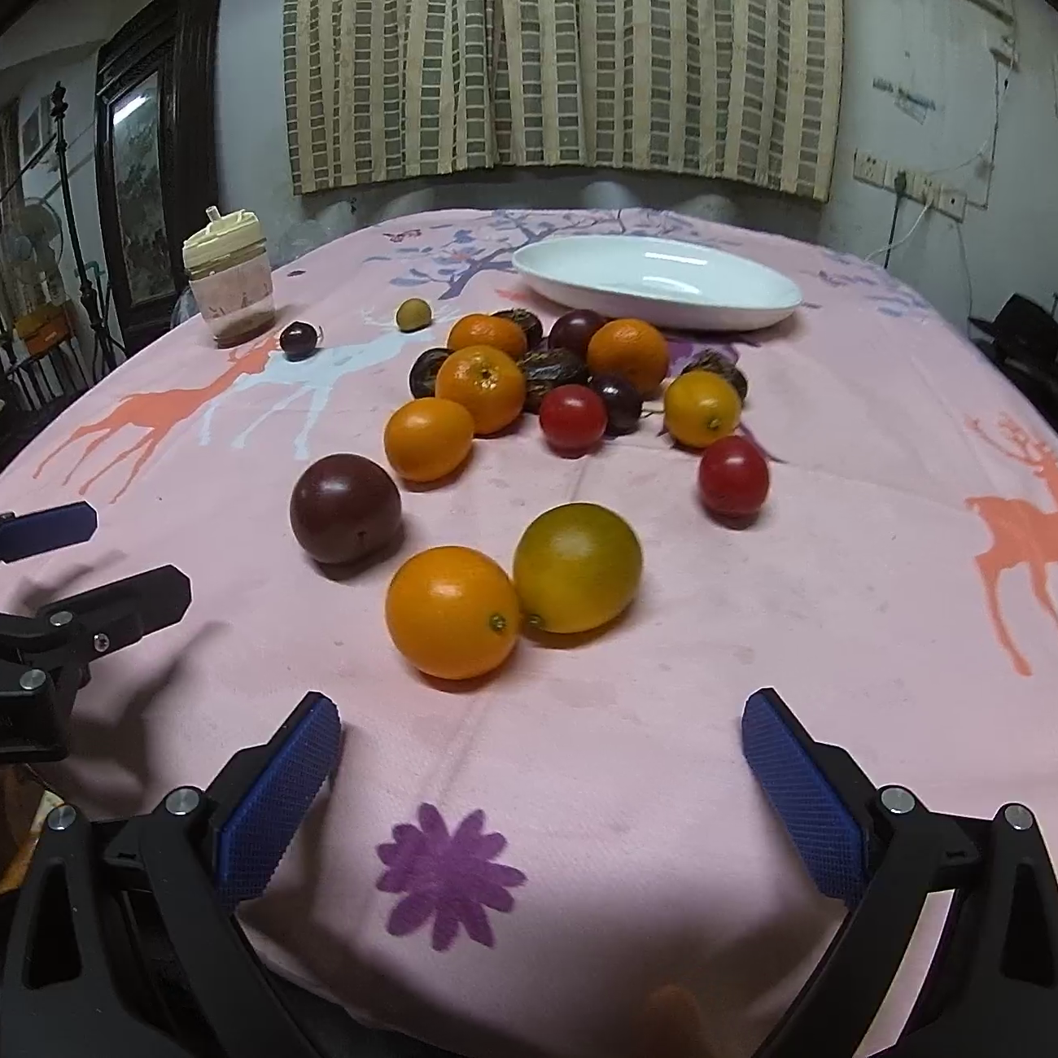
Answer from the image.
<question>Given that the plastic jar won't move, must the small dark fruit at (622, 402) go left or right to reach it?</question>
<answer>Left</answer>
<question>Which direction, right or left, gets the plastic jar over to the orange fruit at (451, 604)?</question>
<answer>Right</answer>
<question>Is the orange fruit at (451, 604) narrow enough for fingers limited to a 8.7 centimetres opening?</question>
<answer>Yes</answer>
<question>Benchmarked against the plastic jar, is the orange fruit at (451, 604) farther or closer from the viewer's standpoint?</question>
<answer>Closer</answer>
